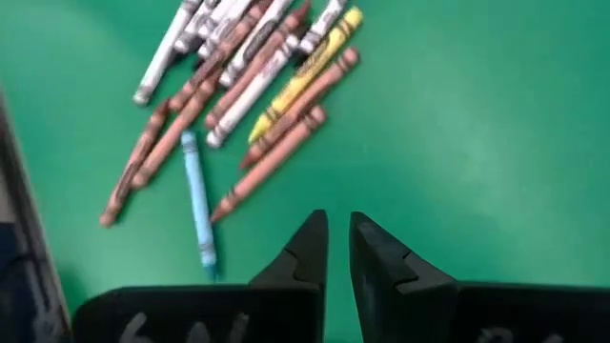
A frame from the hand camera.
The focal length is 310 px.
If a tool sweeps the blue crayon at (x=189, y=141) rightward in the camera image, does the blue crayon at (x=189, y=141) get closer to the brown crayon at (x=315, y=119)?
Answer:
yes
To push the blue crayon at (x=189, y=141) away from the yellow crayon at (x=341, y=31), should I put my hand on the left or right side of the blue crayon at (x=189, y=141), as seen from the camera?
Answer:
right
